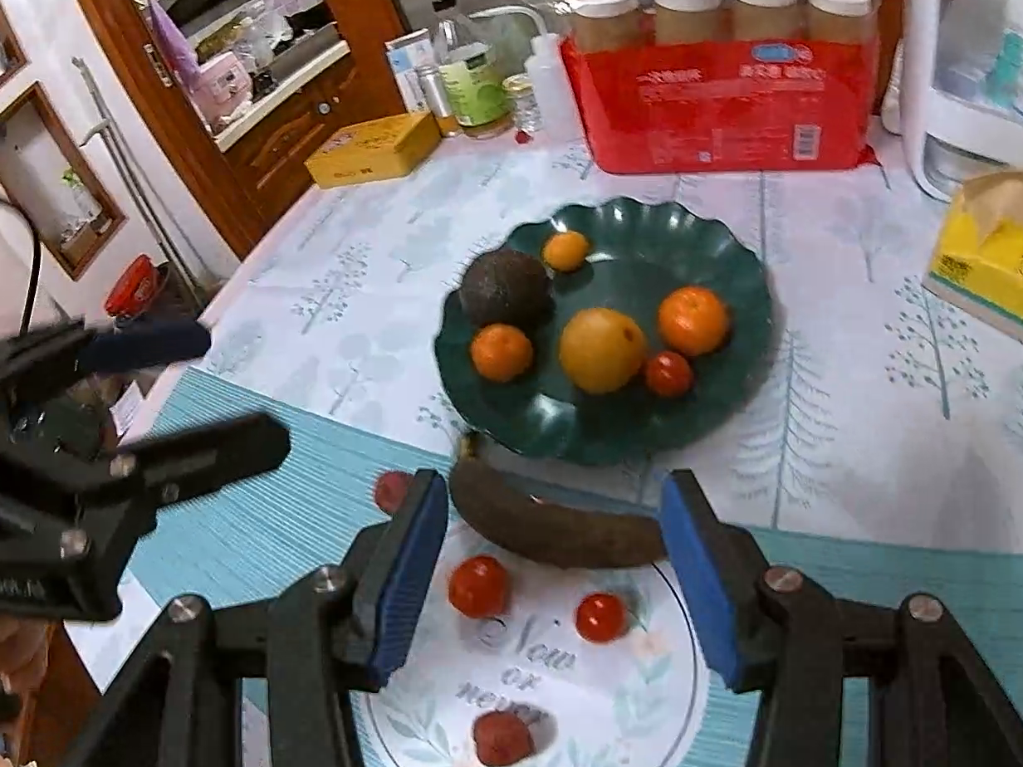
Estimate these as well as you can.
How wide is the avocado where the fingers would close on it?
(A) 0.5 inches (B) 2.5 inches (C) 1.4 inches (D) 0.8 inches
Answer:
B
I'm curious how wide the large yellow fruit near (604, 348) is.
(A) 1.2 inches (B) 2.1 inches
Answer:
B
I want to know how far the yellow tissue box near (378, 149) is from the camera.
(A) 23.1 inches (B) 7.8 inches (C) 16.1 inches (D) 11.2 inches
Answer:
A
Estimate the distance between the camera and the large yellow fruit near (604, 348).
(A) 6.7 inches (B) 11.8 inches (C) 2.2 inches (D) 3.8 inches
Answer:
B
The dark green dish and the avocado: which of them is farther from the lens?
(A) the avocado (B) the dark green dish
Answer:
B
